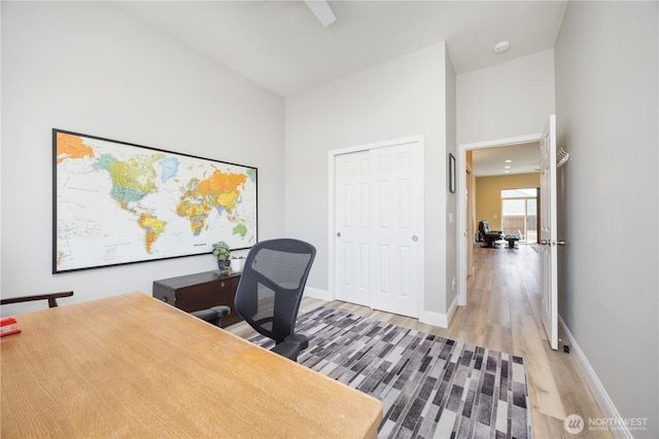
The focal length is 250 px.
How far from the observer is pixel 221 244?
114 inches

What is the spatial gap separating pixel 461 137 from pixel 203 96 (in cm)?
320

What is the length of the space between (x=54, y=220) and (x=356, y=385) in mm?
2502

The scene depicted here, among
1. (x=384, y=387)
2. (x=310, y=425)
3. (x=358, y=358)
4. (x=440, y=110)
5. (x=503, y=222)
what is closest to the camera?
(x=310, y=425)

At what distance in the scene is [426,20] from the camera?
237 centimetres

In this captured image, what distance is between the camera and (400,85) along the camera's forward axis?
115 inches

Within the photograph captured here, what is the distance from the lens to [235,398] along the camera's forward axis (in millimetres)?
654

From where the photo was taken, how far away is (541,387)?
1.71 m

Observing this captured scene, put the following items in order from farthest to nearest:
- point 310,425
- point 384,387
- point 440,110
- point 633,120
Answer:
point 440,110 > point 384,387 > point 633,120 > point 310,425

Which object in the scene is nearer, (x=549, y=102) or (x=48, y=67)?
(x=48, y=67)

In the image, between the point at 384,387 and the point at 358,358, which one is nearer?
the point at 384,387

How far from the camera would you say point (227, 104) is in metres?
3.09

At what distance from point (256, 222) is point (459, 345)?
8.82 ft

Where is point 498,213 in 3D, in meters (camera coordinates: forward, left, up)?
(10.46, -7.03, 0.26)

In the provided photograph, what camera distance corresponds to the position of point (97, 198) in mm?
2062

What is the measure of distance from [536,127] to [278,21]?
302 centimetres

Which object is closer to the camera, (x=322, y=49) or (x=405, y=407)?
(x=405, y=407)

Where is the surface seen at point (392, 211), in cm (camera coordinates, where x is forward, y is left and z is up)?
(302, -76, 10)

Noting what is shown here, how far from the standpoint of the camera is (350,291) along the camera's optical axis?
338cm

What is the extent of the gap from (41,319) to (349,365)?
5.98 feet

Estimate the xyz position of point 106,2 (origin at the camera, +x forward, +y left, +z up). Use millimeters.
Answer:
(2129, 1884, 1836)

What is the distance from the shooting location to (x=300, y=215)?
378cm

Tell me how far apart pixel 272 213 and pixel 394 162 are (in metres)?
1.86
